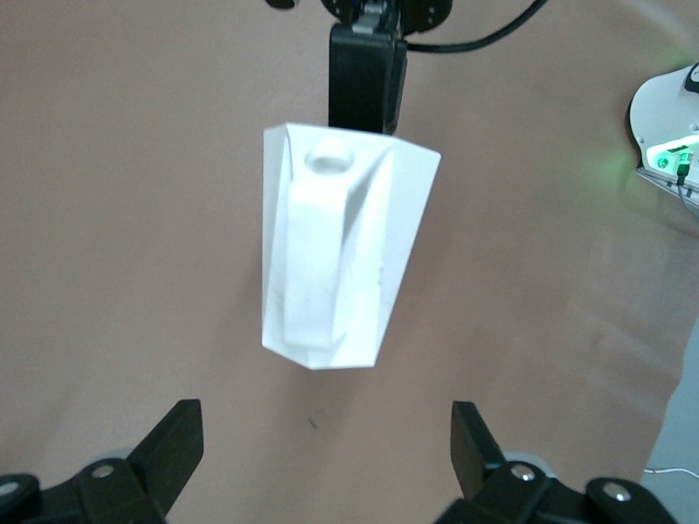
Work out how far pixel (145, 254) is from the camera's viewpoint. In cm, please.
56.4
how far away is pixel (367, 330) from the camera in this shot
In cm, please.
23.0
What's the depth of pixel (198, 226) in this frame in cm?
57.5
